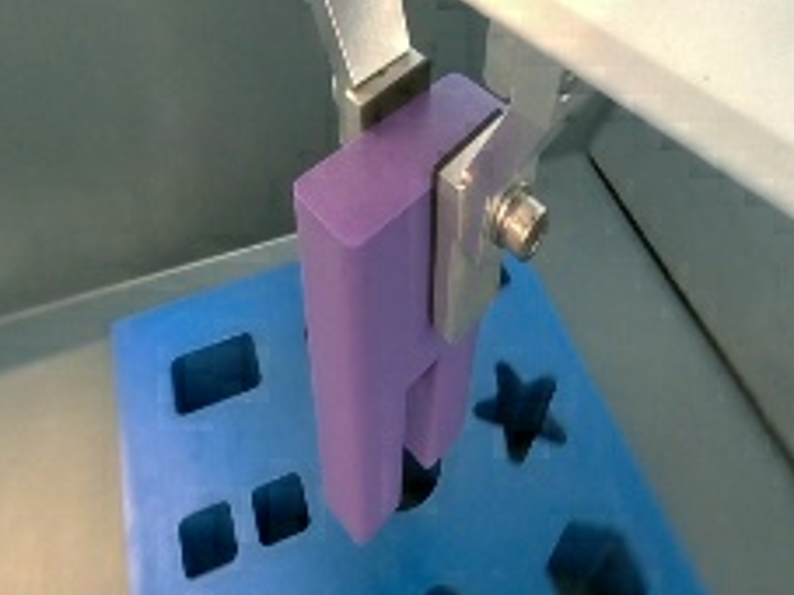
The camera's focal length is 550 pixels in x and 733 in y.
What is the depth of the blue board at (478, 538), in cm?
24.3
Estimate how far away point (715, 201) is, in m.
0.36
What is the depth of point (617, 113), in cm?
42.4
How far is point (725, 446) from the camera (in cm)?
32.4
